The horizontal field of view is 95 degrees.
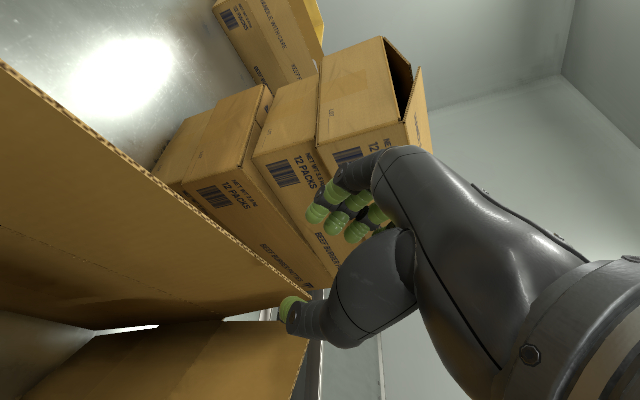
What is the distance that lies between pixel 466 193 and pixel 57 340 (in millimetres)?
443

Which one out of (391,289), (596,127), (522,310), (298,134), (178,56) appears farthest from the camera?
(596,127)

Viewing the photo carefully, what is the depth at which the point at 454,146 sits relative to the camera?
9.045 feet

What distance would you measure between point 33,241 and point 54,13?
41.1 cm

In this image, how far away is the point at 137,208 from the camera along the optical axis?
6.02 inches

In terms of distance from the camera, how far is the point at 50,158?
0.123 meters

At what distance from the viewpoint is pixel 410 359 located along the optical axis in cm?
178.8

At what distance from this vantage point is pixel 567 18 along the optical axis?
98.44 inches

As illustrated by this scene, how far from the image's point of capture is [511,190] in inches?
88.65

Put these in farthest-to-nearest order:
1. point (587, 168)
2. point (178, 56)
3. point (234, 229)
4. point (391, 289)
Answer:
point (587, 168), point (178, 56), point (234, 229), point (391, 289)

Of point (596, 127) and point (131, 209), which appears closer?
point (131, 209)

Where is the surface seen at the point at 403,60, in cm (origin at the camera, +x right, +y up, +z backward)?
(10.8, 18.0, -37.9)

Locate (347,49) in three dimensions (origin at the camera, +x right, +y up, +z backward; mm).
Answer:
(41, 226, -441)

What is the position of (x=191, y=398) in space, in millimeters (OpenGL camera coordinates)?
(-98, -151, -224)

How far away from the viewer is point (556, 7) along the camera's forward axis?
2446 millimetres

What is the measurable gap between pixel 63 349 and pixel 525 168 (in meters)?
2.799

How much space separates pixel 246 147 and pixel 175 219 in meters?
0.257

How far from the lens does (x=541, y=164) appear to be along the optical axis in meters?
2.297

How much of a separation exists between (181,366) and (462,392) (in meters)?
1.846

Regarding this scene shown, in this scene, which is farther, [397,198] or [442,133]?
[442,133]

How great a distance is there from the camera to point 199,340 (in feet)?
0.935

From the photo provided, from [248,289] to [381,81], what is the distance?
0.920ft

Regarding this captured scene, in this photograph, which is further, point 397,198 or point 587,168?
point 587,168
